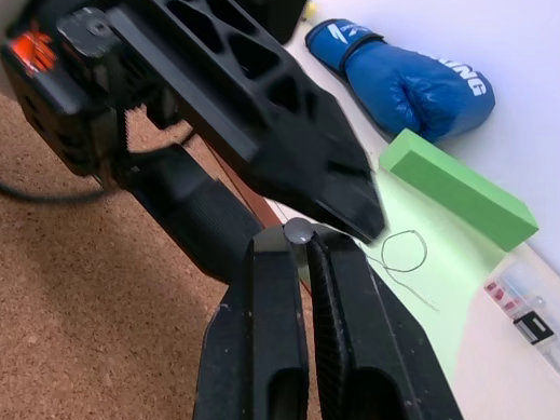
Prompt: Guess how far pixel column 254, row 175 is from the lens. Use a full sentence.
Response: Pixel column 254, row 175 appears at a camera distance of 93 mm.

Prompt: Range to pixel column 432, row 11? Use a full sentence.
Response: Seen from the camera, pixel column 432, row 11 lies at a depth of 678 mm.

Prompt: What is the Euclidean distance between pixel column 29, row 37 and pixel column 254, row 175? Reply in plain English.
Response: Straight-line distance, pixel column 29, row 37 to pixel column 254, row 175: 72 mm.

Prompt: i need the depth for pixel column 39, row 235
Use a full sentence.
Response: Seen from the camera, pixel column 39, row 235 lies at a depth of 198 mm.

